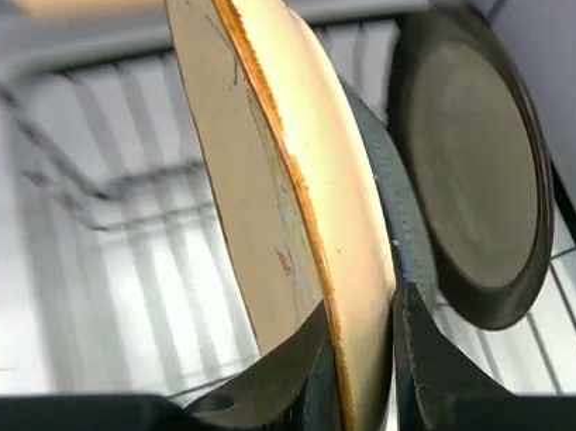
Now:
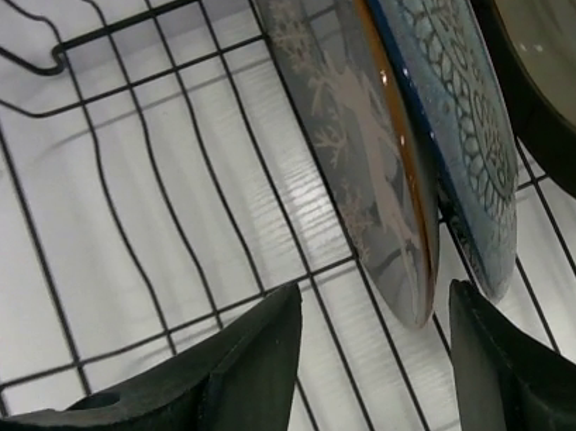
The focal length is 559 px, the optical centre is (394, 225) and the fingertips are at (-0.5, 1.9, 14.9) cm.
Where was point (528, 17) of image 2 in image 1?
[443, 209]
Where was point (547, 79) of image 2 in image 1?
[453, 247]
